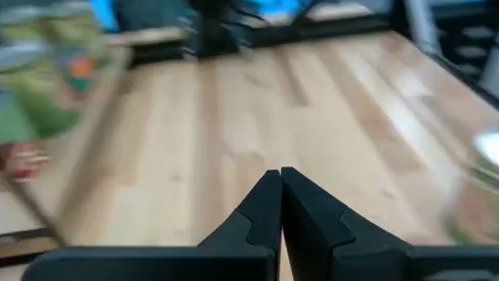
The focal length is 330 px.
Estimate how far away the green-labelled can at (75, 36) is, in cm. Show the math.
Physical size ~ 6.6 cm
Edges: (58, 43), (100, 27)
Apparent size = sqrt((100 - 58)**2 + (43 - 27)**2) = 45 px
Depth = focal length * physical size / apparent size = 330 * 6.6 / 45 = 48.4 cm
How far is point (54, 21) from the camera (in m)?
0.460
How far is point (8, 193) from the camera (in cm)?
32.1
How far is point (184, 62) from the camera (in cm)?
62.4
